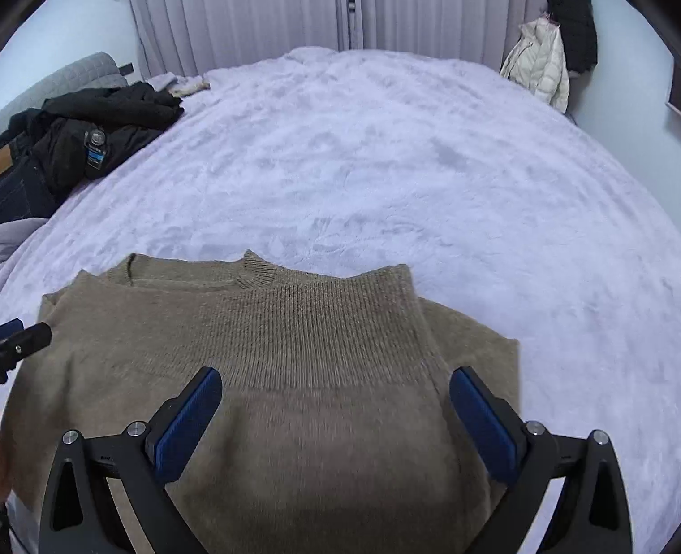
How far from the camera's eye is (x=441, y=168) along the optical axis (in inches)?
10.07

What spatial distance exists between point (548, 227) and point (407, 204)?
0.143 m

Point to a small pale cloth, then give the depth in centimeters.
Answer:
(185, 84), 87.0 centimeters

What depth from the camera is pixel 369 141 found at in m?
0.303

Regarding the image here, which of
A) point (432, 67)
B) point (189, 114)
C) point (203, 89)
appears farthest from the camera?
point (203, 89)

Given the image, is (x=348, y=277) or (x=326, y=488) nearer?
(x=326, y=488)

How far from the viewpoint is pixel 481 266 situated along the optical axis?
185 mm

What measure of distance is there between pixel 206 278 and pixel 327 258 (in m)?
0.097

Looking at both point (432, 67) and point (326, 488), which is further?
point (432, 67)

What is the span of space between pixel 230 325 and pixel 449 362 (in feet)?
0.448

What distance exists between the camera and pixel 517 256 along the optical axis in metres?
0.188

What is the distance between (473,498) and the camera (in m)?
0.086

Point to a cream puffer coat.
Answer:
[539, 61]

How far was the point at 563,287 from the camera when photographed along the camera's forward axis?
167mm

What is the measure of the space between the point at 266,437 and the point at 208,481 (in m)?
0.041

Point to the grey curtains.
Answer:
(296, 17)

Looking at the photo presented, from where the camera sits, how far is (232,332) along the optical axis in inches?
6.47

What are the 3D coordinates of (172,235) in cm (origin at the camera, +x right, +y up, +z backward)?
(-16.6, 4.3, -23.4)

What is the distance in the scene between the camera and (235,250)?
0.215 meters

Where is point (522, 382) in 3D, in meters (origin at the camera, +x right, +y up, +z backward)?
(0.110, -0.061, -0.130)
